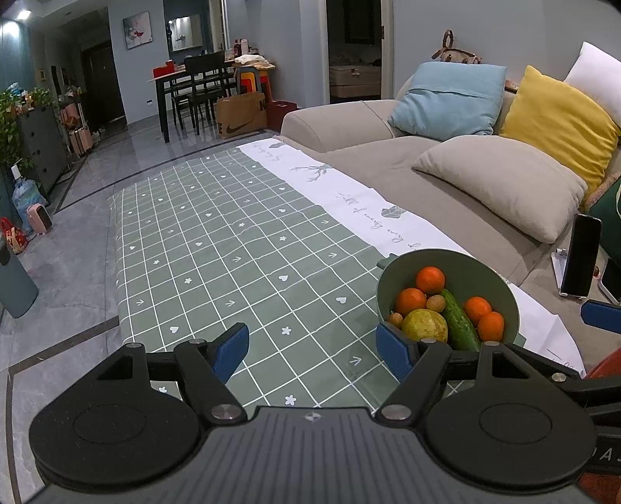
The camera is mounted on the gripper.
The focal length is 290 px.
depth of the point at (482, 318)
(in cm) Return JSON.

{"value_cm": 32.3}

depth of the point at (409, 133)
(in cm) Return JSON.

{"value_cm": 109.3}

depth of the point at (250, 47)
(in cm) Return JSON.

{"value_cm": 270.2}

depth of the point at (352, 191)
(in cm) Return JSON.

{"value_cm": 69.8}

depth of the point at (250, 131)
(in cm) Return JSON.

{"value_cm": 248.3}

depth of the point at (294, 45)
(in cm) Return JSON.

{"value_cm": 206.7}

